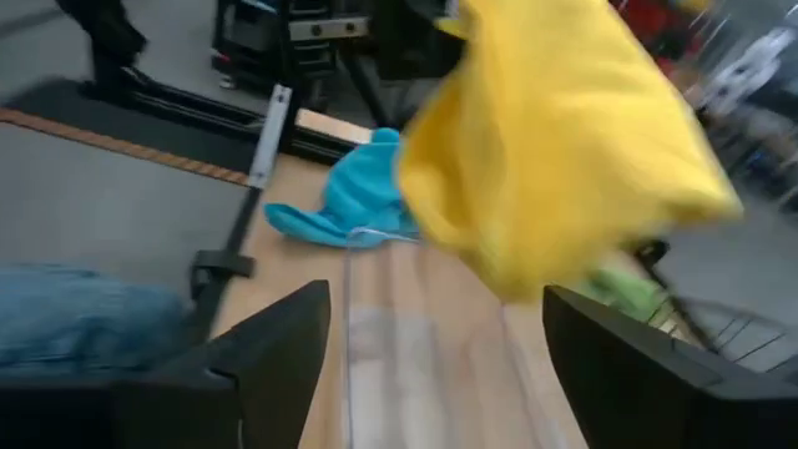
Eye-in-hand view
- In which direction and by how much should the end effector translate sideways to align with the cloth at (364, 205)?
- My estimate is 6.1 centimeters to the left.
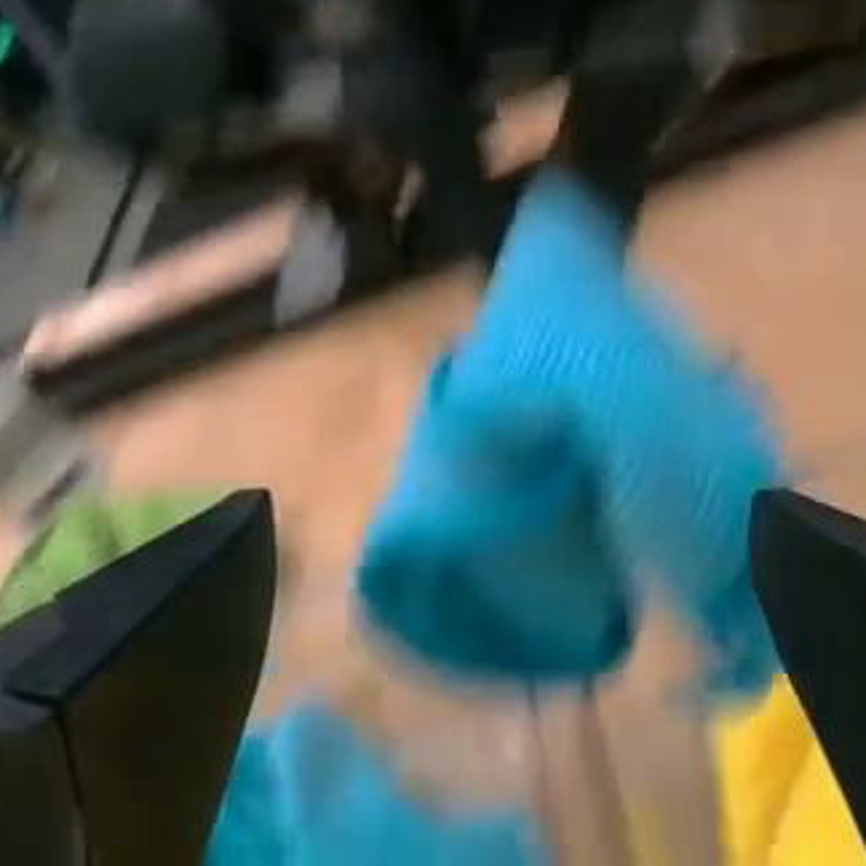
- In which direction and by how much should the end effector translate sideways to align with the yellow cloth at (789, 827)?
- My estimate is 8.6 centimeters to the right.
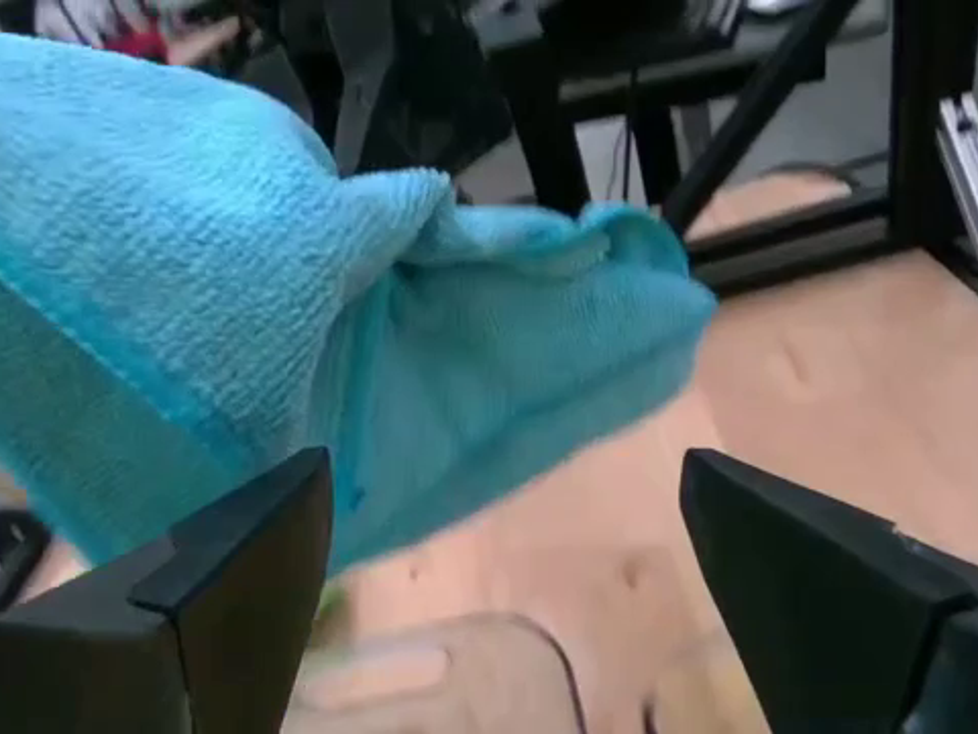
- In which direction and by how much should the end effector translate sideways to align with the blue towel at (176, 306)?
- My estimate is 5.5 centimeters to the left.
